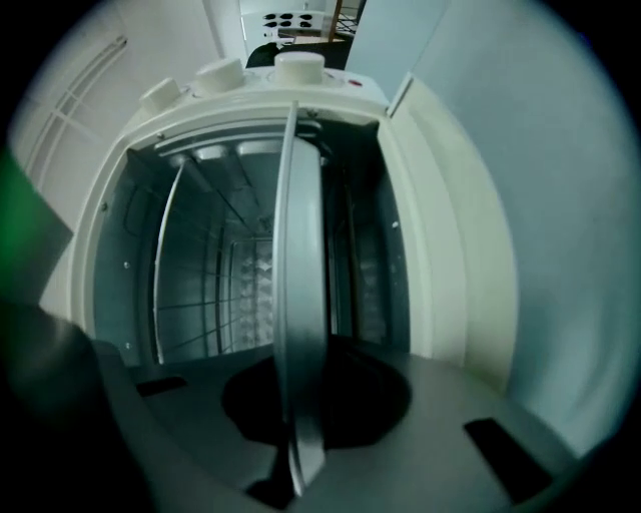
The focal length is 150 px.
Prompt: What's the range from the camera to the spot at (x=301, y=128)? No need to be exact.
Response: ~10 cm.

Prompt: Depth estimate for the baking tray at (x=300, y=290), please. No need to be exact.
Response: ~8 cm.

Prompt: Is the separation between the spot at (x=397, y=195) and the camera under 6 cm?
Response: No.

Prompt: Depth-wise, the spot at (x=213, y=163) or the spot at (x=239, y=132): which comes first?
Response: The spot at (x=239, y=132).

Prompt: what depth is the spot at (x=369, y=141) at
No need to be exact.
Response: ~10 cm.

